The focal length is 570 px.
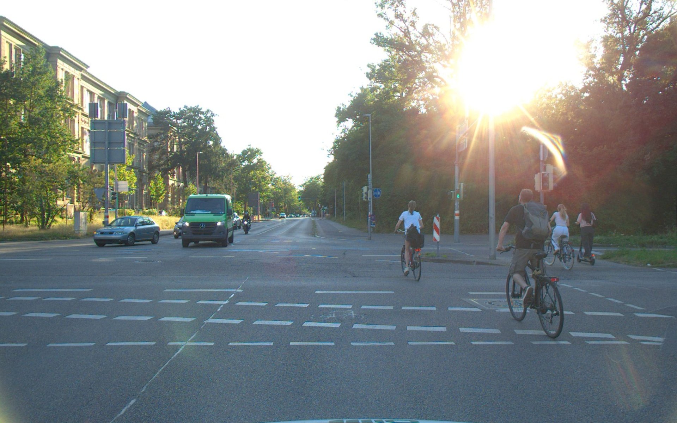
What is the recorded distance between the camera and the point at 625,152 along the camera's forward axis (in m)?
33.9

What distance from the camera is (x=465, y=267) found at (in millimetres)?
16183

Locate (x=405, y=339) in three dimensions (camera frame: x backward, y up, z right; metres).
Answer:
(-7.05, -1.56, 0.76)

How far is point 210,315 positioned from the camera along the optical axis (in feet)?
28.0

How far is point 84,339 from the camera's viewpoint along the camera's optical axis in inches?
272

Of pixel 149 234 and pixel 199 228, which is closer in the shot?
pixel 199 228

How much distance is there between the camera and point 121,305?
9.52 m

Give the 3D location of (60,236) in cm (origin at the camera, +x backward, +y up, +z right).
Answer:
(-3404, -164, -1696)

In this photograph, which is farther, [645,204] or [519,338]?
[645,204]

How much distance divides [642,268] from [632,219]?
23185 mm

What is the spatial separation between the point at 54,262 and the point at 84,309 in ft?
31.0

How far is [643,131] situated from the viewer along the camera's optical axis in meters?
34.5

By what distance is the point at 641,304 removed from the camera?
9756mm

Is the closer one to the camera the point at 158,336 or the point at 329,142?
the point at 158,336

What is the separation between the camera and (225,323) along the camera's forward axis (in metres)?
7.96

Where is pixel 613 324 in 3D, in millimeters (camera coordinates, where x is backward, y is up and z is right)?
(-8089, -1571, 3832)

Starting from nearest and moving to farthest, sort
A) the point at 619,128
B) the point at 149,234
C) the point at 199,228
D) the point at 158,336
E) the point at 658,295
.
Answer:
the point at 158,336 → the point at 658,295 → the point at 199,228 → the point at 149,234 → the point at 619,128

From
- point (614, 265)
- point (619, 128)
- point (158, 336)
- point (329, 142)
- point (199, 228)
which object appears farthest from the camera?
point (329, 142)

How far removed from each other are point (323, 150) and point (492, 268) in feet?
109

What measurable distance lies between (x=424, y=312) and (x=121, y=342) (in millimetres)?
4452

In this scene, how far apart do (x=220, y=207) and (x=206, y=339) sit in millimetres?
20344

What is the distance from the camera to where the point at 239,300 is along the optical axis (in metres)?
10.0

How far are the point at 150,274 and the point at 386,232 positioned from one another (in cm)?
2874
